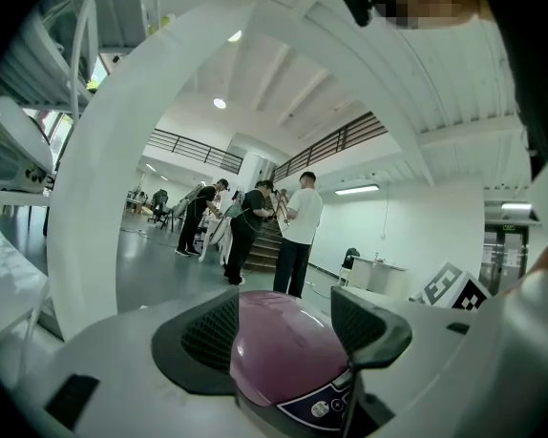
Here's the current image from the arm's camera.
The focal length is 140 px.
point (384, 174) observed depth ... 2.50 m
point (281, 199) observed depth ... 4.67 m
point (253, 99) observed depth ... 5.44 m
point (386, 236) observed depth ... 2.53 m
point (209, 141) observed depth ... 5.80 m
